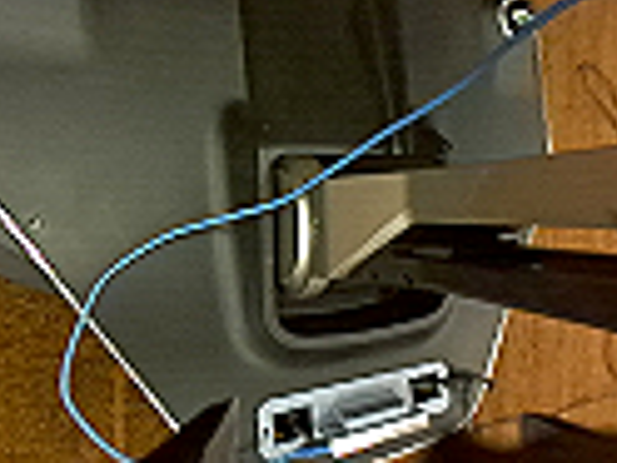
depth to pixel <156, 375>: 38.0 cm.
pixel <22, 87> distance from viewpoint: 34.8 cm.
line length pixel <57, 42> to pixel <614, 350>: 132.6 cm.
